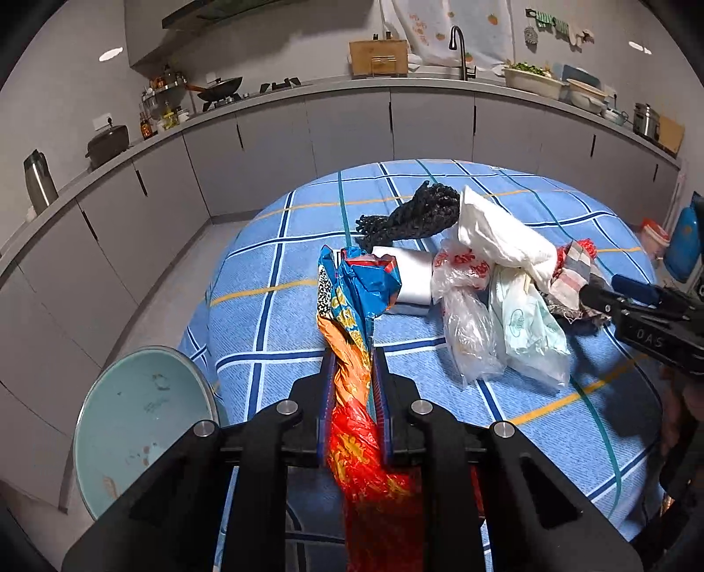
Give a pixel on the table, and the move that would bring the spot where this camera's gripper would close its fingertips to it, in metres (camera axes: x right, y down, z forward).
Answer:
(550, 418), offset (0.135, 0.054, 0.002)

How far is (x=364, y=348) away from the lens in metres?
0.117

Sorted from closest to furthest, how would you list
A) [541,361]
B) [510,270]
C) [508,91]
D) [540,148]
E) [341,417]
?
[341,417]
[541,361]
[510,270]
[508,91]
[540,148]

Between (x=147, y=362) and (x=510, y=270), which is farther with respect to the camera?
(x=147, y=362)

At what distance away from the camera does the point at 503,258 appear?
17.4 centimetres

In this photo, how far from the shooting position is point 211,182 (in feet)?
4.859

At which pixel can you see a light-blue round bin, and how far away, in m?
[141,427], 0.244 m

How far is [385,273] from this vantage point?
0.133m

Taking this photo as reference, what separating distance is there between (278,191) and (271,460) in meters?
1.638

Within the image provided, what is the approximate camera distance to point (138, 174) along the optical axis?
97.3 cm

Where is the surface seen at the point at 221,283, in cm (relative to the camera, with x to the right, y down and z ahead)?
(-14.3, -0.6, 27.2)

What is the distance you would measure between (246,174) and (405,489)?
169.5 centimetres

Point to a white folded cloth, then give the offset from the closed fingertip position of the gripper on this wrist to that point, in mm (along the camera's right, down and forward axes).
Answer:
(502, 233), offset (106, -74, 38)

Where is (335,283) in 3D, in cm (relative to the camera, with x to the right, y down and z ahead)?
(-0.8, -0.3, 13.1)

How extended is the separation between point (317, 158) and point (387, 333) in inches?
54.26

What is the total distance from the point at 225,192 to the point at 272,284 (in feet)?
5.246

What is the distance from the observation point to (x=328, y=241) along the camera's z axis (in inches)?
11.84

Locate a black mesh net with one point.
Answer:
(414,214)

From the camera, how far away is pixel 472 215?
170 mm

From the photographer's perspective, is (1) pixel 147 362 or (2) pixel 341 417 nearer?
(2) pixel 341 417

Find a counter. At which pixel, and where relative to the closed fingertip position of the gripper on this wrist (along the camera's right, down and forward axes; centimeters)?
(343, 84), offset (-4.2, -101.7, 90.1)

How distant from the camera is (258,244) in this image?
12.18 inches

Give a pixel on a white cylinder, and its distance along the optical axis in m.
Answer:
(412, 275), 0.217 m
